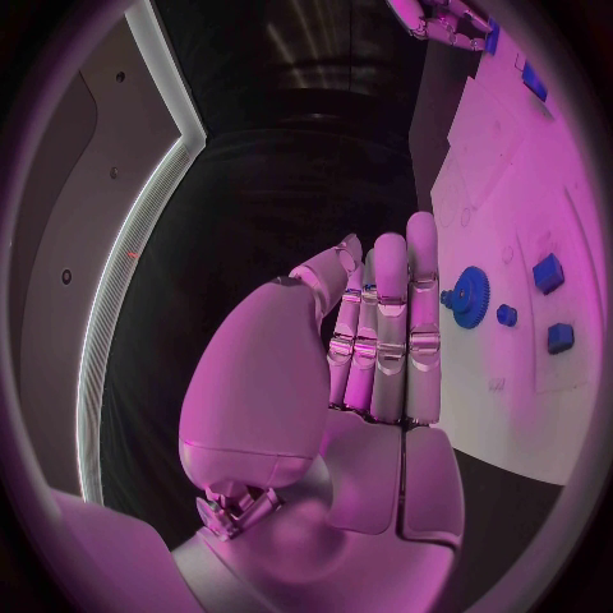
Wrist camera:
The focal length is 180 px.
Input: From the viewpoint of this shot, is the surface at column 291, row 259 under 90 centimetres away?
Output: yes
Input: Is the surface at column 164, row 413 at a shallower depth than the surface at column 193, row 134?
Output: yes
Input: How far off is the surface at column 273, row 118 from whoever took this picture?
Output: 99.2 centimetres
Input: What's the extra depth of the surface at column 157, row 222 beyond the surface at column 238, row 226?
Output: 16.4 centimetres
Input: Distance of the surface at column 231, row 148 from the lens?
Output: 102.2 centimetres
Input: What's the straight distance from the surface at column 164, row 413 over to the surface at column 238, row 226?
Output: 83.2 centimetres
